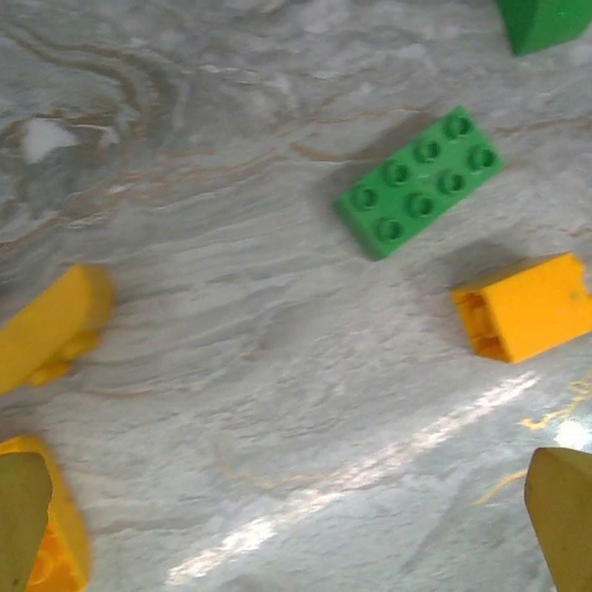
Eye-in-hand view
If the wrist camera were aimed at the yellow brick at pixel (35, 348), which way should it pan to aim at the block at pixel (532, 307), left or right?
right

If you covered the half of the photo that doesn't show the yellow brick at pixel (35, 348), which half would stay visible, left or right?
left

